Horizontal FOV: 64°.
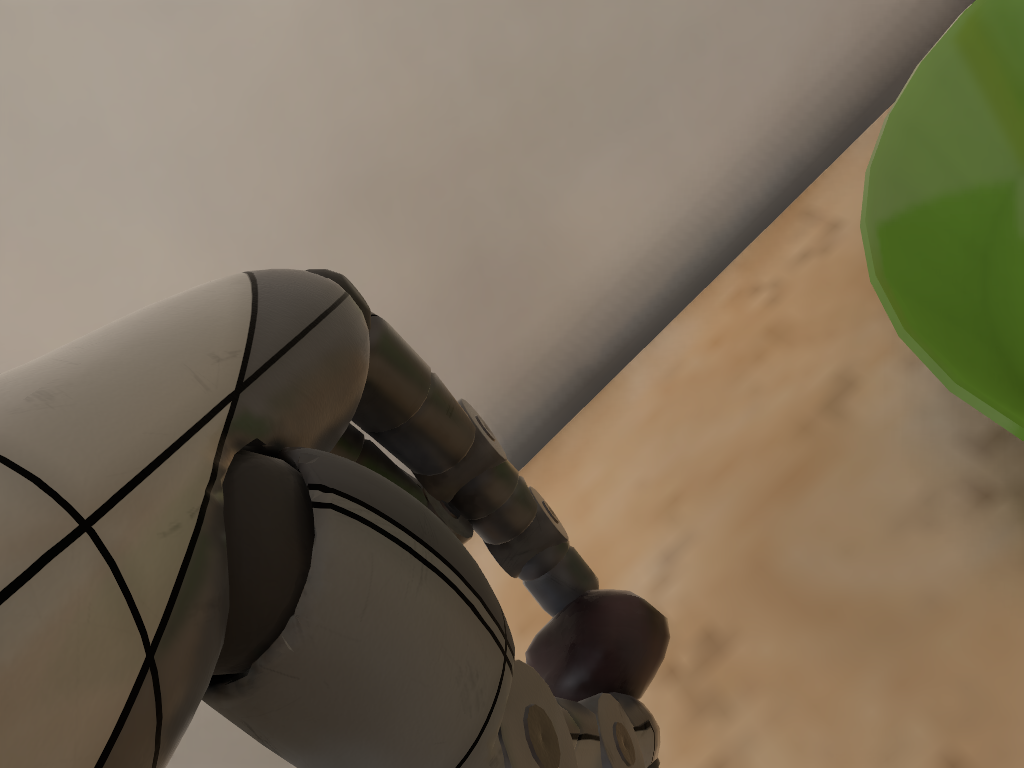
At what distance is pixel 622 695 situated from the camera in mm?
166

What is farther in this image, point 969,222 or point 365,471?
point 969,222

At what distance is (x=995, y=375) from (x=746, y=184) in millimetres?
183

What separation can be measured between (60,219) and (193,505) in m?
0.244

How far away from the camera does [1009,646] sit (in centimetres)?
21.9

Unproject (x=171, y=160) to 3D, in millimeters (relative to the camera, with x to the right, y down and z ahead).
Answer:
(-117, -77, 279)

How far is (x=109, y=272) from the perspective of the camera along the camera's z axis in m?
0.289

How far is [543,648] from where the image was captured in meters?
0.180

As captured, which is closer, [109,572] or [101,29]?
[109,572]

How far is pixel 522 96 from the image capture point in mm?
316

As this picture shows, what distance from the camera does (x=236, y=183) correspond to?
29.1 cm

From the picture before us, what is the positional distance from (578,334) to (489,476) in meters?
0.212

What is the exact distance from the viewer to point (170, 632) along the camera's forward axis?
0.068 m

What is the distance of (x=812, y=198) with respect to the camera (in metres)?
0.357

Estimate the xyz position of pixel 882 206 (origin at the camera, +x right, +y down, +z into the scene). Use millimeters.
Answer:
(106, -51, 234)

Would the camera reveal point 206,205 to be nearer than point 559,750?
No

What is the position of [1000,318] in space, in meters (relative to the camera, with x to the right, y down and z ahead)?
(0.145, -0.019, 0.242)

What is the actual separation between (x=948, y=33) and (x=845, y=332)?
10.5 centimetres

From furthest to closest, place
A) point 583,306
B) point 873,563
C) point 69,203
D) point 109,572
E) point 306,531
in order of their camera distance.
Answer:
point 583,306 > point 69,203 > point 873,563 > point 306,531 > point 109,572

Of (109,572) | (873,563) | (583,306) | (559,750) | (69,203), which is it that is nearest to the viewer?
(109,572)

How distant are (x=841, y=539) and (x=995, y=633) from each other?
0.052m

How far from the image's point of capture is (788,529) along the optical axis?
27.7cm

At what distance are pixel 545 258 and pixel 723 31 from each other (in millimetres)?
117
